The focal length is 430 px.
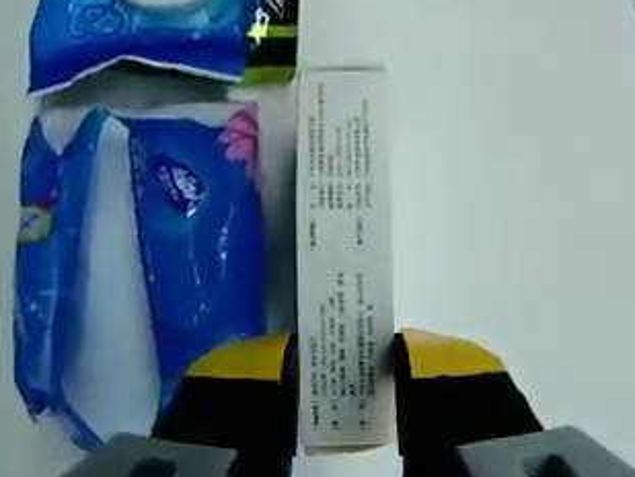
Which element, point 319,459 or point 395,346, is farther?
point 319,459

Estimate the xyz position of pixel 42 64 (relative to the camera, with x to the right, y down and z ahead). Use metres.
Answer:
(-0.118, -0.065, 0.145)

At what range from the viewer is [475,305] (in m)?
0.191

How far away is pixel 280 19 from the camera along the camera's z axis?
182mm

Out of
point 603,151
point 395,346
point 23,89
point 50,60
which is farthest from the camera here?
point 603,151

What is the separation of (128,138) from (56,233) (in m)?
0.039

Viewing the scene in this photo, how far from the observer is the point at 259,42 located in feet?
0.590

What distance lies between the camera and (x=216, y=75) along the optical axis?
146 mm

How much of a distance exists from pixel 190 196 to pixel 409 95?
0.387 feet

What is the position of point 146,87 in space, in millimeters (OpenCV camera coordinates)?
(-80, -66, 180)

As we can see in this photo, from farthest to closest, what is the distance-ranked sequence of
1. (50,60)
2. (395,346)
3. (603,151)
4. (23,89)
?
(603,151) > (23,89) > (50,60) > (395,346)

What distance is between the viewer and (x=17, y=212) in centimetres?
17.1

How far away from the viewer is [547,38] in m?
0.203

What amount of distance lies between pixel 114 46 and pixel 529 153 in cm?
19.9

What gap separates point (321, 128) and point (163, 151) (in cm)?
5.1

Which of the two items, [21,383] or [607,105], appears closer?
[21,383]

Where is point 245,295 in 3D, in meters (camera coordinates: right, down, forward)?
(-0.022, 0.018, 0.131)

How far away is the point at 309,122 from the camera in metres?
0.129

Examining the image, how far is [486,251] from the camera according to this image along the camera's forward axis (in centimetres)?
19.3

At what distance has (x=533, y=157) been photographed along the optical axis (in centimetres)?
19.8

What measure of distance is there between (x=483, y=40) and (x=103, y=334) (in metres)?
0.217

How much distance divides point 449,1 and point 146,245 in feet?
0.628

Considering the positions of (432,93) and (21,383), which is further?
(432,93)
